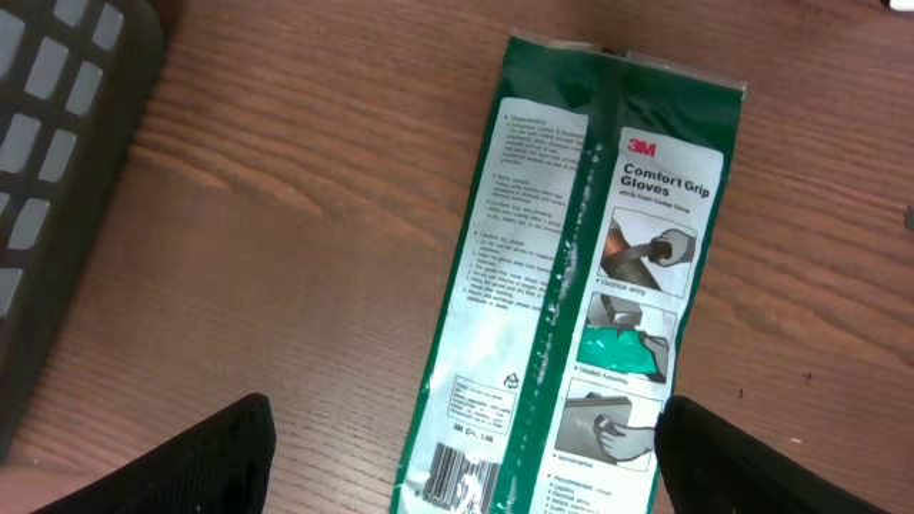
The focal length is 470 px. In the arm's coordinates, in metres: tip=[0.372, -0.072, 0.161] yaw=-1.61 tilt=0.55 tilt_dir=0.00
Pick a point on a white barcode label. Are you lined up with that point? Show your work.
White barcode label: at (459, 490)
Going straight down, the gripper lands at: (464, 347)
Error right in the picture ≈ -0.003 m
Error up in the picture ≈ -0.075 m
Picture right, in the arm's axes = (cos(yaw), sin(yaw)) = (cos(-1.61), sin(-1.61)) = (-0.039, -0.999)
Picture up, in the arm's axes = (-sin(yaw), cos(yaw)) = (0.999, -0.039)
Move = error right · picture right + error up · picture up = -0.003 · (-0.039, -0.999) + (-0.075) · (0.999, -0.039) = (-0.075, 0.006) m
New position = tip + move = (0.372, -0.072) + (-0.075, 0.006) = (0.297, -0.066) m
Length of the move = √((-0.075)² + 0.006²) = 0.075 m
Lined up (within 0.02 m)? 0.075 ≥ 0.02, so no
